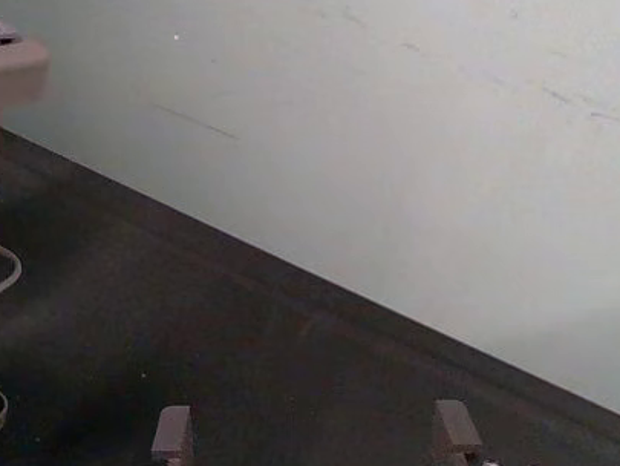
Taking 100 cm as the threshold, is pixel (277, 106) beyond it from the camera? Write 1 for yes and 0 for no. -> 0
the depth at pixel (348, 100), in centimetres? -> 67.6 cm
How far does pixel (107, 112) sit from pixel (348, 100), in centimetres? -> 31.4 cm
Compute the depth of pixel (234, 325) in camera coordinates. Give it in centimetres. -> 35.4 cm
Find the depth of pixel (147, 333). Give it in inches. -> 12.8 in
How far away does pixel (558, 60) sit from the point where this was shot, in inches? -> 24.0 in
